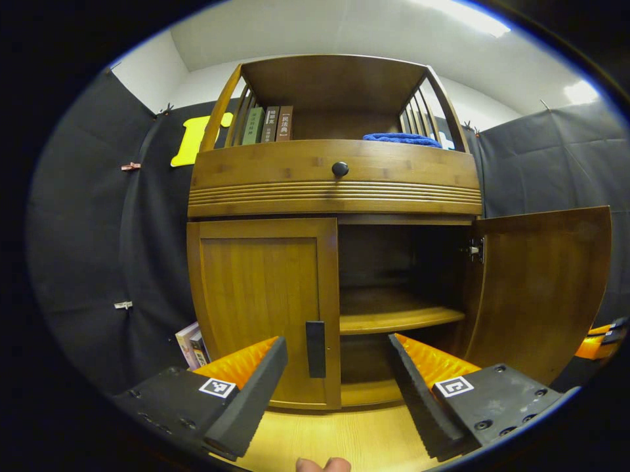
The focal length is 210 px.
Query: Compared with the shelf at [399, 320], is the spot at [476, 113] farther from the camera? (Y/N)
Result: Y.
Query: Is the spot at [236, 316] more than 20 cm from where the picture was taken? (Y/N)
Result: Y.
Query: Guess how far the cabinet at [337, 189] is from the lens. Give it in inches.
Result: 13 in.
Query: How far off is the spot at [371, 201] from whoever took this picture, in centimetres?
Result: 33 cm.
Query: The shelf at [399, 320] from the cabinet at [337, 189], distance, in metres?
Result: 0.31 m.
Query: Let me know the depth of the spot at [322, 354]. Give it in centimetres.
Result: 31 cm.
